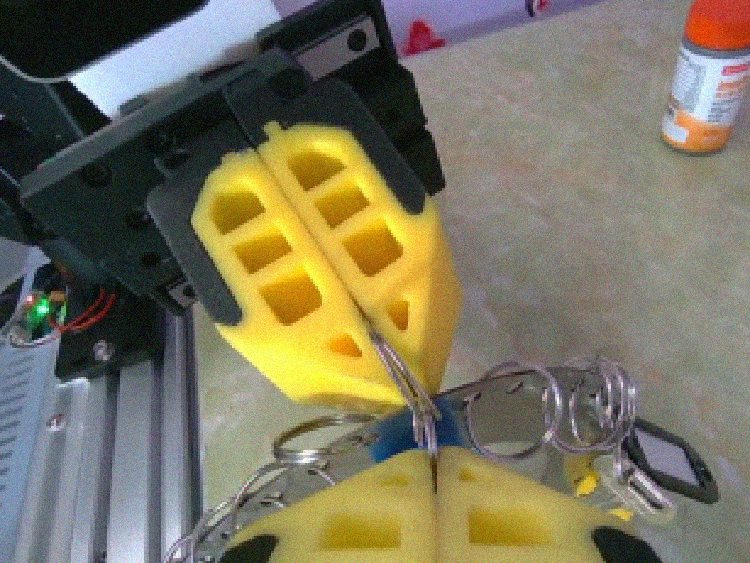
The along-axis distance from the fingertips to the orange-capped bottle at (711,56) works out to 0.323 m.
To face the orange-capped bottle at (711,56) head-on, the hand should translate 0.202 m to the right and 0.061 m up.
